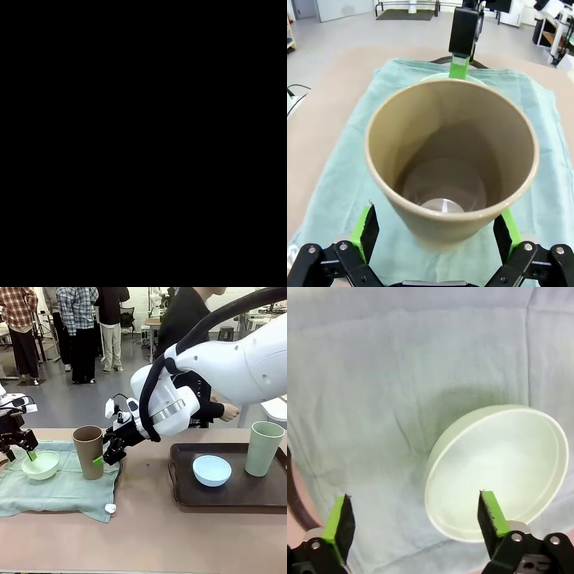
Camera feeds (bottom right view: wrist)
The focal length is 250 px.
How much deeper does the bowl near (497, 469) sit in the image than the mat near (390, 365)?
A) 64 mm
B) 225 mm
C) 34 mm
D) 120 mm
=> C) 34 mm
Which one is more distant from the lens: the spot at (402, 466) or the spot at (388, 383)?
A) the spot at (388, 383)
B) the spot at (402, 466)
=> B) the spot at (402, 466)
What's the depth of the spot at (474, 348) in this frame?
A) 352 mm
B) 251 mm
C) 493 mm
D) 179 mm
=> D) 179 mm
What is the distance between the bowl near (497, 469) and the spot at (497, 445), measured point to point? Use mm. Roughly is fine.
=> 23 mm.
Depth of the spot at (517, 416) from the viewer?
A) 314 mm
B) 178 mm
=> B) 178 mm
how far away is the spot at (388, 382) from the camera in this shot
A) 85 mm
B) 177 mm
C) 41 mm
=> B) 177 mm
